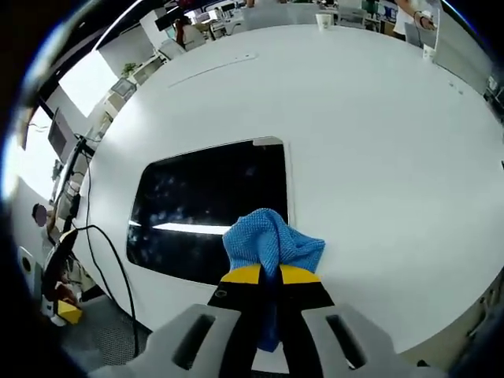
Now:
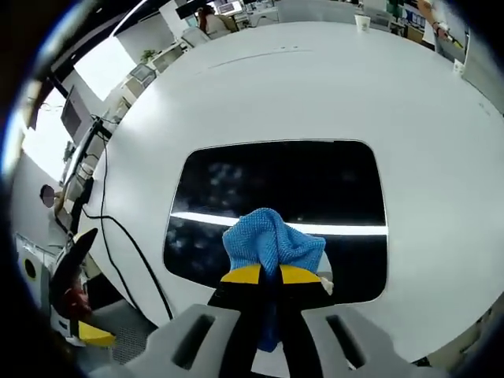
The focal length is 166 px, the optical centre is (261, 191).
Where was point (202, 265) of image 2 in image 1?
[145, 254]
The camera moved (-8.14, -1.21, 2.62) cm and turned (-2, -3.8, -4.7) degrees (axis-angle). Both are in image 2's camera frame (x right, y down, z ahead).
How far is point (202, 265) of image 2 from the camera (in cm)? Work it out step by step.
Same point in image 1: (145, 254)
Lens distortion: too large to triangulate
Depth by eye ≈ 14.5 cm
